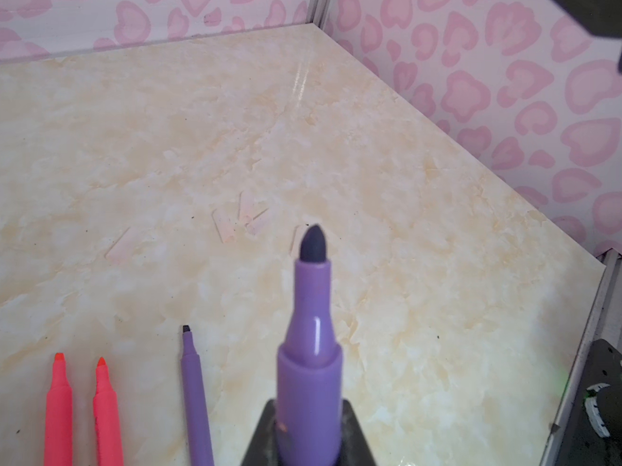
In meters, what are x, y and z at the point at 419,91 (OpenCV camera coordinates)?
(0.225, -0.276, 0.669)

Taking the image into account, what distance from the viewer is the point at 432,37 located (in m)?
0.612

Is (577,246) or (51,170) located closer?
(51,170)

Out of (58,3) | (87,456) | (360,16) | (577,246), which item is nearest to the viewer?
(87,456)

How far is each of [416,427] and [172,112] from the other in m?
0.450

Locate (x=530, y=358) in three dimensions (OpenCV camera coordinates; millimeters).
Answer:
(254, 137, 370)

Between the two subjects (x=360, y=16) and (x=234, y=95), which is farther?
(x=360, y=16)

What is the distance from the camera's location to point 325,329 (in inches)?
2.45

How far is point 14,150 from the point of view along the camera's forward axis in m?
0.330

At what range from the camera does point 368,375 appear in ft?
1.001

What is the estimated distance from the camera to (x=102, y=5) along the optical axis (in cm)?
45.7

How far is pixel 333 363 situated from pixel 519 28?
25.78 inches

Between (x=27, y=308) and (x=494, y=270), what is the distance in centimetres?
51.3

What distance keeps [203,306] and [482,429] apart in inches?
11.39

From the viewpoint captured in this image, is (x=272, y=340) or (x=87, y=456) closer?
(x=87, y=456)

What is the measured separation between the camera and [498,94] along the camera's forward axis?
575 mm

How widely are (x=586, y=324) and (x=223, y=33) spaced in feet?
2.412

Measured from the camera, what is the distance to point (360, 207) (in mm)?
429

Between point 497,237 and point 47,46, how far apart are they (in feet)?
2.279

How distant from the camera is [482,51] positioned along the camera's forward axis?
565 mm

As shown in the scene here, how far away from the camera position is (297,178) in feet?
1.398

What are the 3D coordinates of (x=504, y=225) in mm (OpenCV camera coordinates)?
(298, -11, 496)

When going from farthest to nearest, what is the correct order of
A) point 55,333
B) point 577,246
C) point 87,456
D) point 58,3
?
point 577,246 > point 58,3 > point 55,333 > point 87,456
